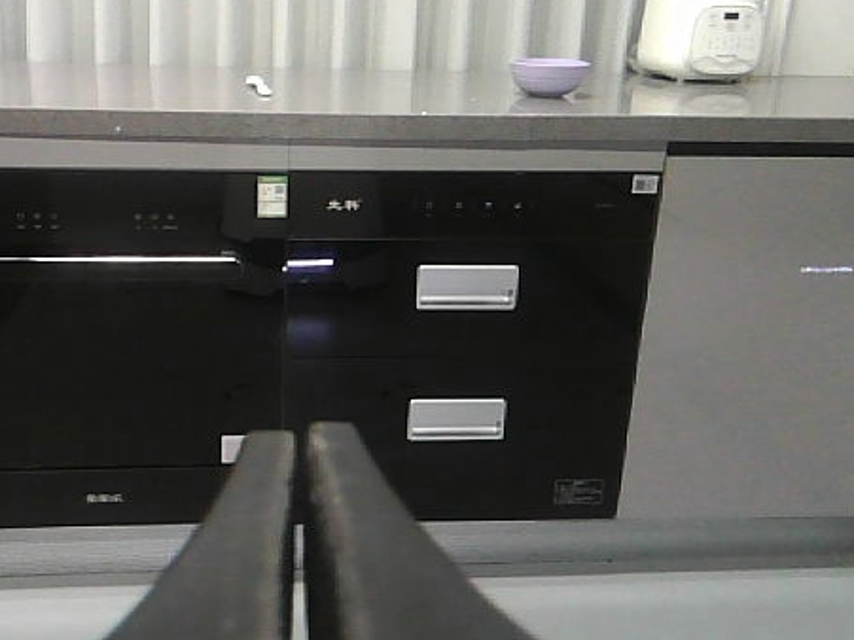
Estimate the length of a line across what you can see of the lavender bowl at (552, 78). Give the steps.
Real size ≈ 11.7 cm
Edges: (511, 76), (583, 80)
Size in pixels = √((583 - 511)² + (80 - 76)²) = 72 px
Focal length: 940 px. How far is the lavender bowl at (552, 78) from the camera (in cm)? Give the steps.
Depth = focal length · real size / size in pixels = 940 · 11.7 / 72 = 152.8 cm
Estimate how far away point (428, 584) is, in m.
0.081
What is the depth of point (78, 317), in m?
1.466
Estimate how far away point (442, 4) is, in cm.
200.6
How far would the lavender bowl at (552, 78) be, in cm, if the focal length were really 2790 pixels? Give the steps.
Depth = focal length · real size / size in pixels = 2790 · 11.7 / 72 = 453.4 cm
